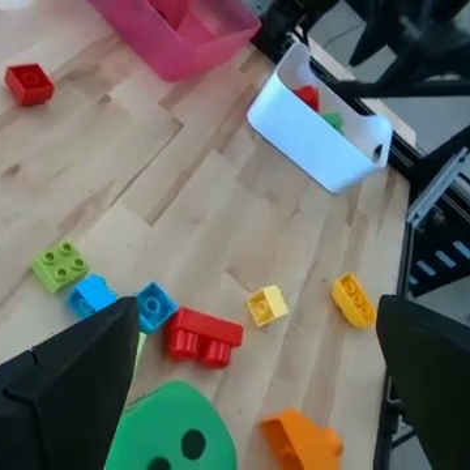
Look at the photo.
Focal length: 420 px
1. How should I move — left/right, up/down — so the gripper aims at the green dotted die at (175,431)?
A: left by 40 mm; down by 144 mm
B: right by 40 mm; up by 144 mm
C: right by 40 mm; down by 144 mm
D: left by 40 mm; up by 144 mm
A
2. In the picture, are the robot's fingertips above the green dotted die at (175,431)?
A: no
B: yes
B
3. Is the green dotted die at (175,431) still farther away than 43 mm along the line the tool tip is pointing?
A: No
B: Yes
B
